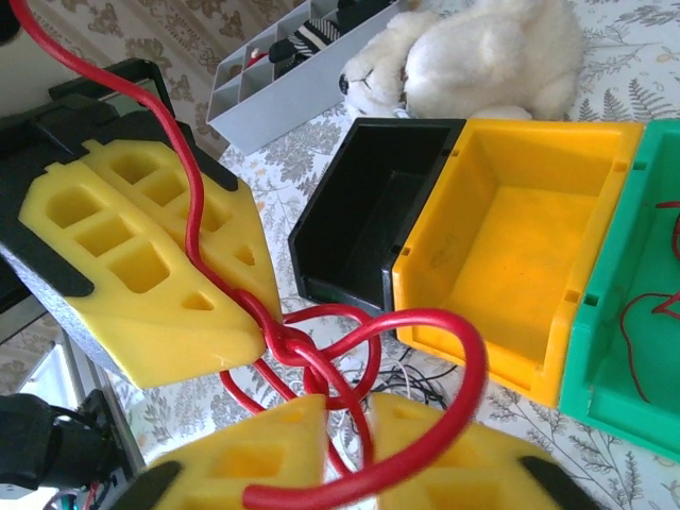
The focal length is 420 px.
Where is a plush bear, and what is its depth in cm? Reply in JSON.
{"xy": [502, 58], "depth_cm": 29.3}
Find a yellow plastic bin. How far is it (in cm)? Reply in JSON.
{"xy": [499, 252], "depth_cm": 34.5}
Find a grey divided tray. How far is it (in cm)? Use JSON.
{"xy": [256, 106], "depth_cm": 56.4}
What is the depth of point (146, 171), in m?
0.110
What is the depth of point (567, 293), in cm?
23.1
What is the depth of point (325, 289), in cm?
37.9
